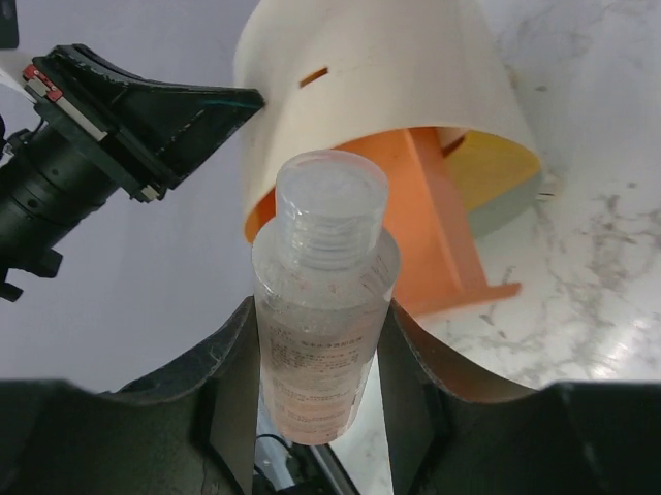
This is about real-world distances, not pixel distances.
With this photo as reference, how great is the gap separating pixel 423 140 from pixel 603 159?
19.7cm

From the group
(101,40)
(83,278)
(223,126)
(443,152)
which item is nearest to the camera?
(443,152)

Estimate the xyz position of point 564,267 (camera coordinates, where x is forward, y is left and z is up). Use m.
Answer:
(0.350, -0.206, -0.017)

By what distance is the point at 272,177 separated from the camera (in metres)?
0.263

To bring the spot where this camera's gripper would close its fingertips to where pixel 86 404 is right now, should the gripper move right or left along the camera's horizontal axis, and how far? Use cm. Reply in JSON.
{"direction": "left", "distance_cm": 2.3}

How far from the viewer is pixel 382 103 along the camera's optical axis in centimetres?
23.2

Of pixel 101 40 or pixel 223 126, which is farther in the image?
pixel 101 40

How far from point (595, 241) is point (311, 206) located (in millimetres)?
323

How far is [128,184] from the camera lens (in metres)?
0.250

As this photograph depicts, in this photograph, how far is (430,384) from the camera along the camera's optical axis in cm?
7.7

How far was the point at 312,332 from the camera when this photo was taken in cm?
11.7

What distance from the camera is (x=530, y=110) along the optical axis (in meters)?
0.387

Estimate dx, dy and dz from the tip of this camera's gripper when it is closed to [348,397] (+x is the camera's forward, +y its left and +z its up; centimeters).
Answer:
(0.1, -0.9, -3.5)

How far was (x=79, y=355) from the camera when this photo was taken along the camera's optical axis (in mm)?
639

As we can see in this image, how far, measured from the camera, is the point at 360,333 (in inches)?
4.78

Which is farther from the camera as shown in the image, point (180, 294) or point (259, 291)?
point (180, 294)

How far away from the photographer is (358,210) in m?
0.101

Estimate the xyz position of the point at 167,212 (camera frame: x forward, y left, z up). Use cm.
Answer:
(61.2, 24.4, 5.4)

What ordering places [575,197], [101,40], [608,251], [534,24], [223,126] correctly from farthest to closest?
[101,40]
[534,24]
[575,197]
[608,251]
[223,126]

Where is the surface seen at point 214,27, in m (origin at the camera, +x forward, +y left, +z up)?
(0.531, 0.151, 0.294)

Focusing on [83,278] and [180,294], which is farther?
[180,294]

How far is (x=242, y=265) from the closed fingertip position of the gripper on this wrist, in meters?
0.592

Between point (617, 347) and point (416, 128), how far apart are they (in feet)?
0.790

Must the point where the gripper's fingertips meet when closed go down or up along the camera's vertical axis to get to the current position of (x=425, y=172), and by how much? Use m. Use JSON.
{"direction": "up", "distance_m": 0.063}

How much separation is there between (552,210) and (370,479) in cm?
40.0

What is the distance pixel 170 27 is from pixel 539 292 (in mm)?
526

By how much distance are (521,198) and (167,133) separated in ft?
0.868
